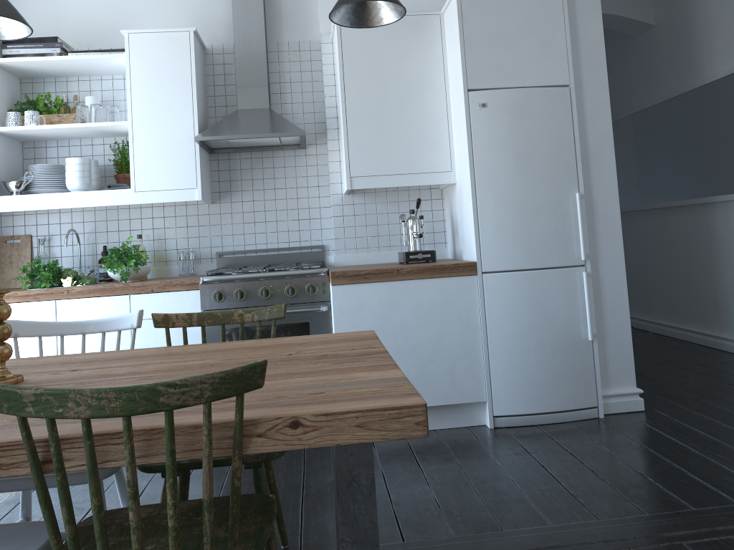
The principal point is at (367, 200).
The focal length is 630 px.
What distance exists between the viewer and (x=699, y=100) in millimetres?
4978

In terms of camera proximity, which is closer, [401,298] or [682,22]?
[401,298]

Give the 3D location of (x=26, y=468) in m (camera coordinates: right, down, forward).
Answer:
(-0.60, 0.47, 1.10)

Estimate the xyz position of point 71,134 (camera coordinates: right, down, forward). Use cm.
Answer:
(-183, -40, 391)

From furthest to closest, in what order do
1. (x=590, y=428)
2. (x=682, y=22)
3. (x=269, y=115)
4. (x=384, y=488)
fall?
(x=682, y=22)
(x=269, y=115)
(x=590, y=428)
(x=384, y=488)

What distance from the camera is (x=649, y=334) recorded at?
5809mm

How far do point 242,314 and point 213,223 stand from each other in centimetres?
195

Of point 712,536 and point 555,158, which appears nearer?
point 712,536

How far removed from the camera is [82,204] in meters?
3.67

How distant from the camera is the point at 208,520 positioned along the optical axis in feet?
3.64

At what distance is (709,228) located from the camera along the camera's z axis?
497 centimetres

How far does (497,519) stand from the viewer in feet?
7.44

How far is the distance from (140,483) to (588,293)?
2.40 m

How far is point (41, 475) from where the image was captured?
3.59ft

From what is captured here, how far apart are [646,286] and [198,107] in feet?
14.7

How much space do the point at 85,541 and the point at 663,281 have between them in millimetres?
5448

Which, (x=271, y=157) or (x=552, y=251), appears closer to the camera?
(x=552, y=251)

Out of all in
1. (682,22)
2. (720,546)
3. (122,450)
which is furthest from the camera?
(682,22)

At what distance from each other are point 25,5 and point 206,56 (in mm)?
1200

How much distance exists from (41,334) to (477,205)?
2.15 m

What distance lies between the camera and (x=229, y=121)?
12.5 ft

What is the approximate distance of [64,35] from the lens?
13.4 ft

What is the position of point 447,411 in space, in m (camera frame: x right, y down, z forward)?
(0.43, 1.13, 3.38)
